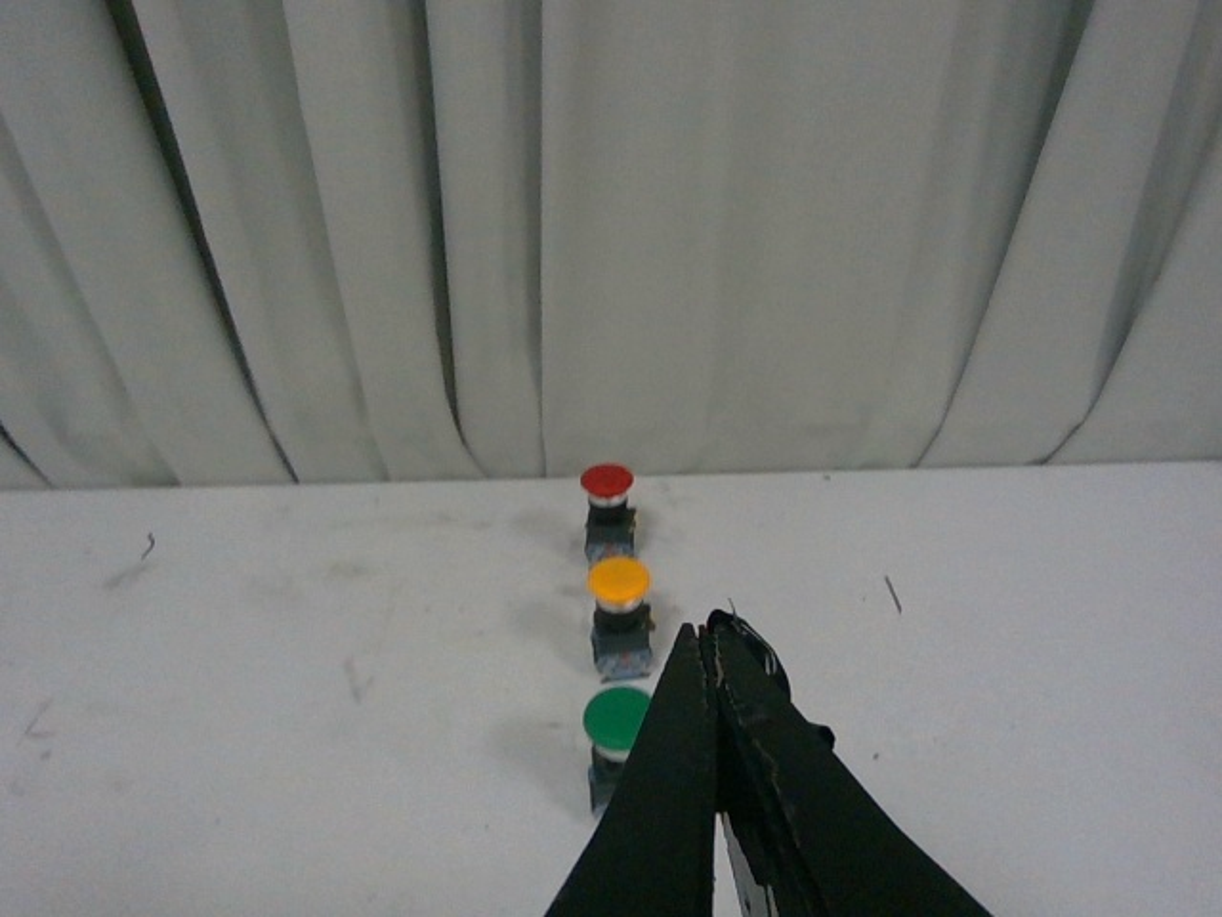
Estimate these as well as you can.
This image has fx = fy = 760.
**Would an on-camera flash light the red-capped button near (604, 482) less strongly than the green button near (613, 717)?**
Yes.

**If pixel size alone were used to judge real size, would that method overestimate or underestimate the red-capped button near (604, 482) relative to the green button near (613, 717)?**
Underestimate.

